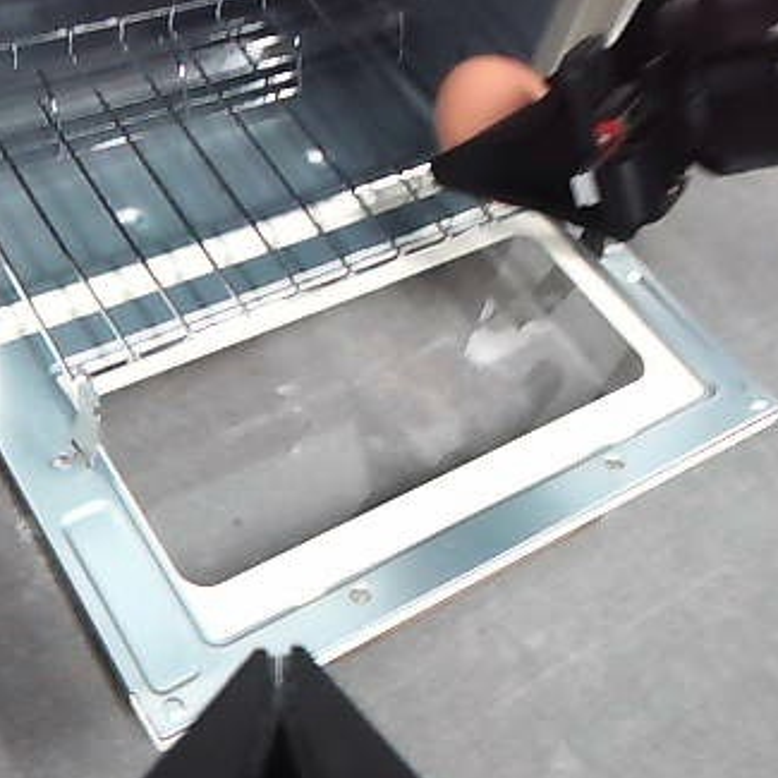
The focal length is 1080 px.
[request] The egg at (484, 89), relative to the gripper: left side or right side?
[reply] Right.
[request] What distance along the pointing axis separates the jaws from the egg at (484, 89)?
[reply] 348 millimeters.
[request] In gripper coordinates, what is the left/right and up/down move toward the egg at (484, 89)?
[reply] Right 80 millimeters, up 41 millimeters.
